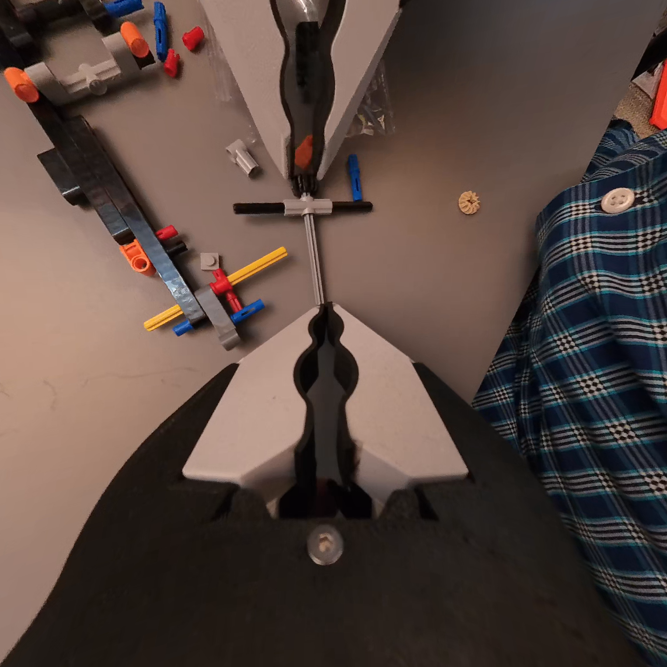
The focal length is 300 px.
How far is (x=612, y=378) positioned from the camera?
0.13 metres

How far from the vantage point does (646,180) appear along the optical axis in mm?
127

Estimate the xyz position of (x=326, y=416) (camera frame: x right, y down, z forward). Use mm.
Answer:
(-4, 43, 152)

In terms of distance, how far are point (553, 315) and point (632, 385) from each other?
3.9 cm

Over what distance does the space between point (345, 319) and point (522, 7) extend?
9.26 inches

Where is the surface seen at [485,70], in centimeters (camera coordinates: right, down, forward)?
(9.0, -15.6, 18.1)

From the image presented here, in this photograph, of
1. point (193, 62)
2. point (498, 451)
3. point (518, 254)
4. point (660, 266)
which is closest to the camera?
point (498, 451)

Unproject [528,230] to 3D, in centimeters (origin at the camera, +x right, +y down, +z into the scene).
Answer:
(11.8, -6.3, 18.5)

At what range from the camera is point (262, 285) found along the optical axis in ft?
0.48

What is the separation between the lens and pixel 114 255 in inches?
5.24

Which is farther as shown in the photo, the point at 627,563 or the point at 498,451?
the point at 627,563

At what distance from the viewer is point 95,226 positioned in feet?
0.43

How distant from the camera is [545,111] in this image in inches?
7.48

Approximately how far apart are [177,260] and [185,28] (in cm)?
11.3

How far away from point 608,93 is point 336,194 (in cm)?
20.2

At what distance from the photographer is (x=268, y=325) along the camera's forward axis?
0.15 meters

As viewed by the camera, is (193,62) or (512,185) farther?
(512,185)

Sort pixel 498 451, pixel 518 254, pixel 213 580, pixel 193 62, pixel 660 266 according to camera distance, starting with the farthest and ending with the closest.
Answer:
1. pixel 518 254
2. pixel 193 62
3. pixel 660 266
4. pixel 498 451
5. pixel 213 580

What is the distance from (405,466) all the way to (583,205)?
0.503 ft

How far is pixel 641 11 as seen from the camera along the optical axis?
0.21 metres

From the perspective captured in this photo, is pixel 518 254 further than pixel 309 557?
Yes

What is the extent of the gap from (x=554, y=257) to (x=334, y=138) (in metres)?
0.12

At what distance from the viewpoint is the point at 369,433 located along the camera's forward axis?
2.84 inches
